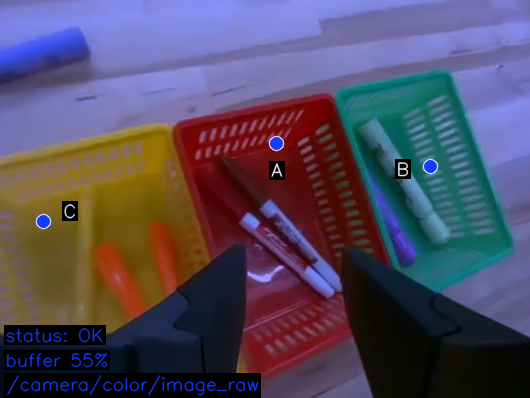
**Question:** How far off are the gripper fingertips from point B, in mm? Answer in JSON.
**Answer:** {"answer_mm": 246}

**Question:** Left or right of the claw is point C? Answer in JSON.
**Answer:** {"answer": "left"}

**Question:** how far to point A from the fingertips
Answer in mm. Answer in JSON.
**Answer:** {"answer_mm": 182}

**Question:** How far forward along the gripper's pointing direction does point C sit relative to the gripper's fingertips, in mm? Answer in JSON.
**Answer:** {"answer_mm": 109}

